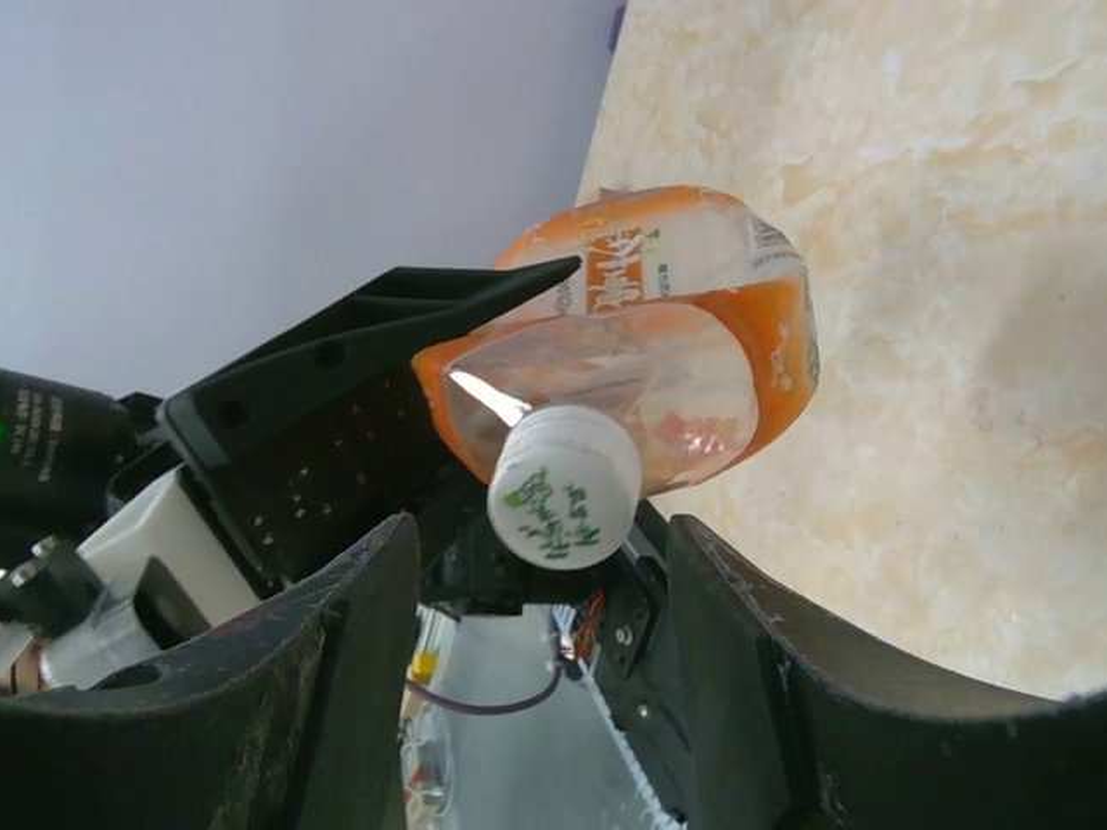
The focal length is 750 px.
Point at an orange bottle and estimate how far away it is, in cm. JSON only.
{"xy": [637, 379], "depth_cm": 18.2}
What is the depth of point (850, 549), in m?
0.381
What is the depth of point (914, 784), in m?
0.051
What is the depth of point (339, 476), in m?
0.239
